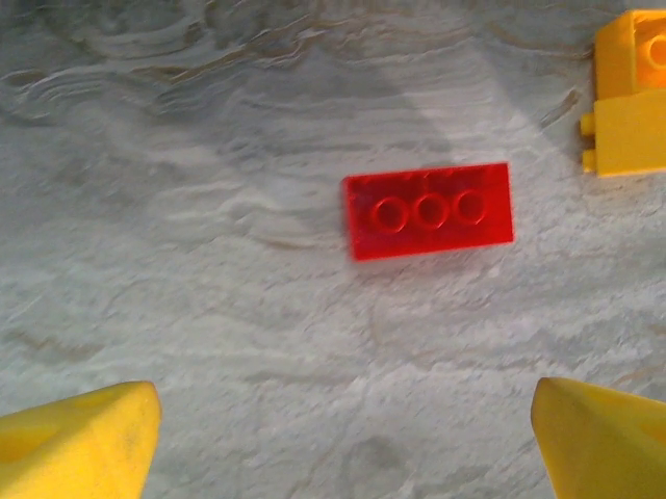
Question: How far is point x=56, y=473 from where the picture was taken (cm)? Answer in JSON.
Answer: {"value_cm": 6.2}

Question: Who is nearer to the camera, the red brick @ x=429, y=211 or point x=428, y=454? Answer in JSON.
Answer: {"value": "red brick @ x=429, y=211"}

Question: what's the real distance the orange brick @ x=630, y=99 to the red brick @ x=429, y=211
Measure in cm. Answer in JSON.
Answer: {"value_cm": 9.5}

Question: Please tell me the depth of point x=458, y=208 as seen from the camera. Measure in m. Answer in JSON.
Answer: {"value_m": 0.157}

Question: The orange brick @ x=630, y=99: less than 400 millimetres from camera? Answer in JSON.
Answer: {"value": true}

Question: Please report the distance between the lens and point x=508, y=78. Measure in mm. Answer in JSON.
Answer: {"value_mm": 178}

